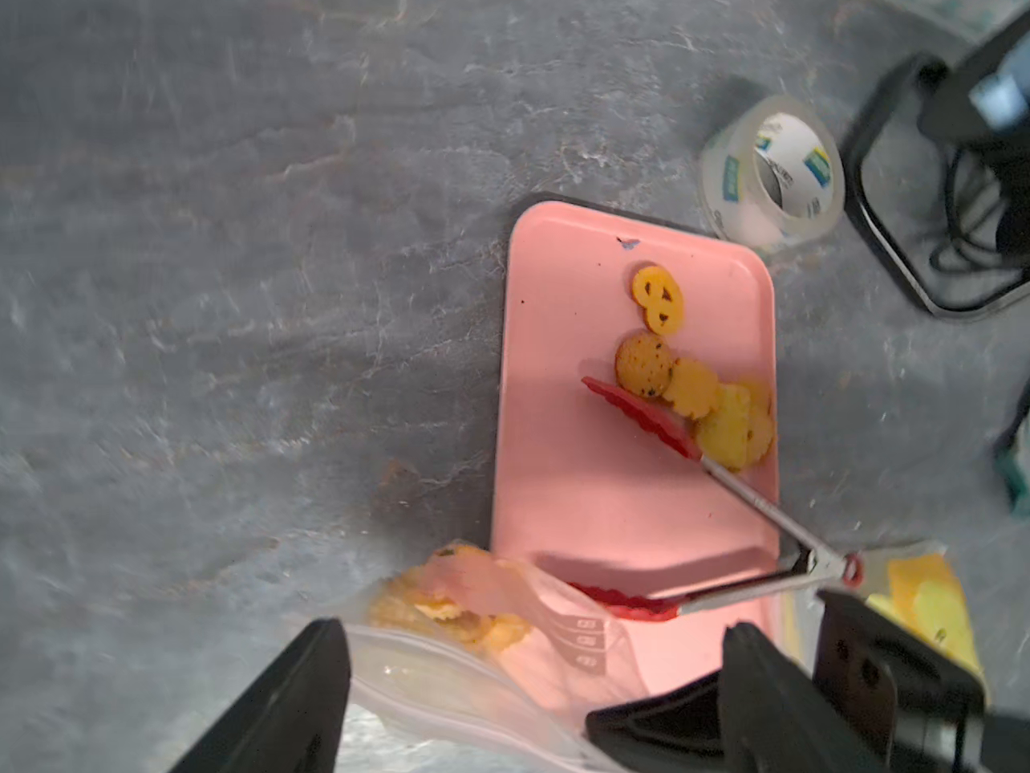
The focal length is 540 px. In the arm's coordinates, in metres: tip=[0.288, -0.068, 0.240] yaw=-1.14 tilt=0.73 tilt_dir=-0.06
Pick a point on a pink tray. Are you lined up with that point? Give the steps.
Pink tray: at (611, 512)
Where the gripper would land if lowered straight down: (372, 510)
Offset right in the image ~ 0.153 m
Offset up in the image ~ -0.009 m
Image right, in the arm's axes = (cos(yaw), sin(yaw)) = (cos(-1.14), sin(-1.14)) = (0.418, -0.909)
Image up, in the arm's axes = (-sin(yaw), cos(yaw)) = (0.909, 0.418)
Move = offset right * image right + offset up * image up = 0.153 * (0.418, -0.909) + (-0.009) * (0.909, 0.418) = (0.056, -0.143) m
Target = tip + move = (0.288, -0.068) + (0.056, -0.143) = (0.344, -0.211) m
Distance to move = sqrt(0.056**2 + (-0.143)**2) = 0.154 m
Lined up (within 0.02 m)? 0.154 >= 0.02, so no
